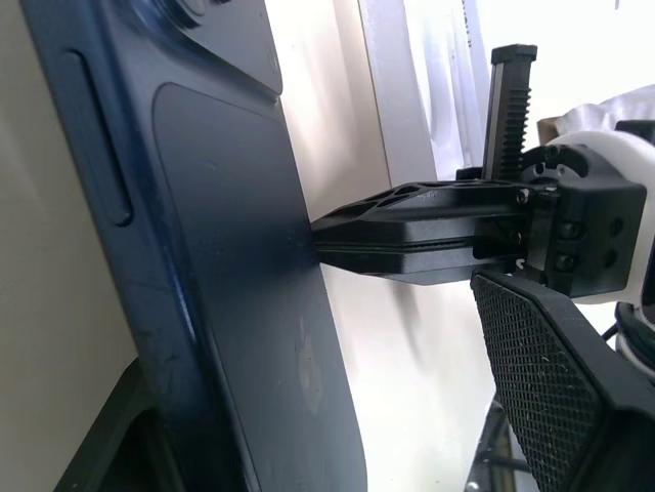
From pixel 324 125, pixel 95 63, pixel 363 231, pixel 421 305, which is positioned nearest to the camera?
pixel 95 63

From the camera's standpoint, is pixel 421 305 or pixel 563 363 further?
pixel 421 305

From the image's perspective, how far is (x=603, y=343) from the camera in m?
0.064

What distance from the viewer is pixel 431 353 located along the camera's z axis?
0.804 feet

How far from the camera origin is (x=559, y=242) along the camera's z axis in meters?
0.113

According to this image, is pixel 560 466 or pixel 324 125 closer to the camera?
pixel 560 466

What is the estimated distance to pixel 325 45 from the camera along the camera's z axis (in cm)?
17.4

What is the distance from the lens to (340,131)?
182 millimetres

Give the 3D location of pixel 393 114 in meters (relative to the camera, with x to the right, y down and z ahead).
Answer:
(0.035, -0.071, 0.214)

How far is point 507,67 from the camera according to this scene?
0.136 meters

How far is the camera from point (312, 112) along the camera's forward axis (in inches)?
6.45

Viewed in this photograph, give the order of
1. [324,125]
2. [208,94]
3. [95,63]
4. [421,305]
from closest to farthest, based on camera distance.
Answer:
[95,63] < [208,94] < [324,125] < [421,305]

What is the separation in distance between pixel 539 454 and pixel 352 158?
0.145 m

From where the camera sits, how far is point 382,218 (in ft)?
0.368

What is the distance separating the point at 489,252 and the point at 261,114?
7.9cm

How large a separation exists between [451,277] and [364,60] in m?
0.135

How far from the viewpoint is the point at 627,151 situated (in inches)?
4.86

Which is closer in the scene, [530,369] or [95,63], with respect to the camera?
[95,63]

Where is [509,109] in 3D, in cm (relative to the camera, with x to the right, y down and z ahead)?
(6.3, -4.8, 13.8)

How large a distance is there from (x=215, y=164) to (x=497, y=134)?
0.110 m

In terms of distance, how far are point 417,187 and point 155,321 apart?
8.8 cm

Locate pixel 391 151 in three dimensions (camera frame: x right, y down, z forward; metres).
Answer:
(0.035, -0.052, 0.217)

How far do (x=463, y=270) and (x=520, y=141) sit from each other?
0.180ft
